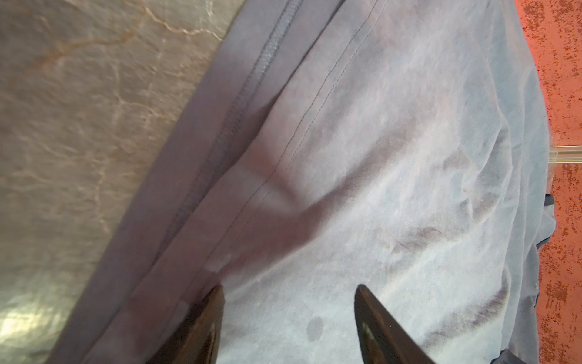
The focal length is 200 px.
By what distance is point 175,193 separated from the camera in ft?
0.285

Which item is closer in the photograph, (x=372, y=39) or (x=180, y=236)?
(x=180, y=236)

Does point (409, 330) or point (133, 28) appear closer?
point (133, 28)

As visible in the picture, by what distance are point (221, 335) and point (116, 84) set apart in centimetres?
11.1

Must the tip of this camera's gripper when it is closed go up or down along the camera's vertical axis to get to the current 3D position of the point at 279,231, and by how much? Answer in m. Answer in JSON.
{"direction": "up", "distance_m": 0.025}

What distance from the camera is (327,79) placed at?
0.374ft

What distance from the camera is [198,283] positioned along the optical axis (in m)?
0.093

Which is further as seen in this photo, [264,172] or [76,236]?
[264,172]

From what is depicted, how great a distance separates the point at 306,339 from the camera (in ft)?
0.411

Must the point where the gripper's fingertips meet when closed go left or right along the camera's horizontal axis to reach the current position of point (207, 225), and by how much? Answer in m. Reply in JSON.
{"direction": "left", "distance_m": 0.037}

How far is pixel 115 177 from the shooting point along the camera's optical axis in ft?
0.251

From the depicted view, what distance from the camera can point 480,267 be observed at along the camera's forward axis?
20.8cm

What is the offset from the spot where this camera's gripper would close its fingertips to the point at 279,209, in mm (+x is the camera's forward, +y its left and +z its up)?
(19, 4, 36)

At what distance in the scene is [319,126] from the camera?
11.4 centimetres

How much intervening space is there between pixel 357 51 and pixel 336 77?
2.1cm

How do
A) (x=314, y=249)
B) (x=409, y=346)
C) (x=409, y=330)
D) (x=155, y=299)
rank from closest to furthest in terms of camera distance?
(x=409, y=346)
(x=155, y=299)
(x=314, y=249)
(x=409, y=330)

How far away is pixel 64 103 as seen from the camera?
0.069 metres

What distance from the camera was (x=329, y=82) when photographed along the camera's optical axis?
11.4 centimetres

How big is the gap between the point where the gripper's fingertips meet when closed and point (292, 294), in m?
0.029

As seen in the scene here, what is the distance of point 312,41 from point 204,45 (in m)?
0.057

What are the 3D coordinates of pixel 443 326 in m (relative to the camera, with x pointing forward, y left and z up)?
(0.186, -0.141, -0.124)

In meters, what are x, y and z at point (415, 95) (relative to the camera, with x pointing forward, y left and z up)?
(0.141, -0.087, 0.055)

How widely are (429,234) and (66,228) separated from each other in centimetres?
20.8

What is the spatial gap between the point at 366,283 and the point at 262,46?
0.146 meters

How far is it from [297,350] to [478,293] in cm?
21.3

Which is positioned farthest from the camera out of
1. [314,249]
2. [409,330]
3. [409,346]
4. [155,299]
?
[409,330]

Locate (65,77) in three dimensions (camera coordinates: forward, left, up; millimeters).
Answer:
(68, 75, 32)
